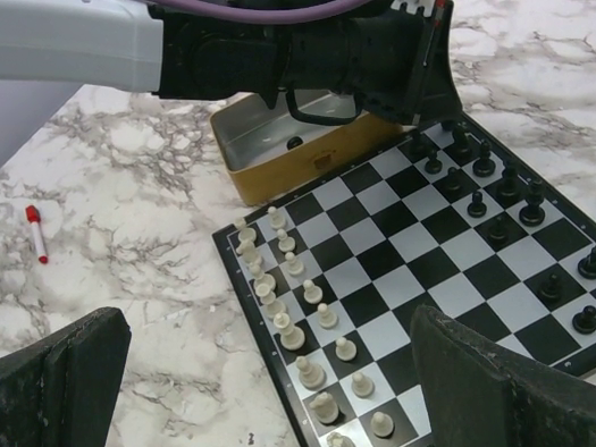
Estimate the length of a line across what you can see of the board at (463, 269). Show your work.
True size ≈ 28.1 cm
Edges: (270, 375), (575, 209)
Apparent size = √((575 − 270)² + (375 − 209)²) = 347 px
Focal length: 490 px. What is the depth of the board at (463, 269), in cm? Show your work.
Depth = focal length × true size ÷ apparent size = 490 × 28.1 ÷ 347 = 39.7 cm
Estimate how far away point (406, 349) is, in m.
0.372
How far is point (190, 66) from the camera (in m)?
0.314
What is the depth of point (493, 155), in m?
0.452
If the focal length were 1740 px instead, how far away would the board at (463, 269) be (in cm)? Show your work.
Depth = focal length × true size ÷ apparent size = 1740 × 28.1 ÷ 347 = 140.9 cm
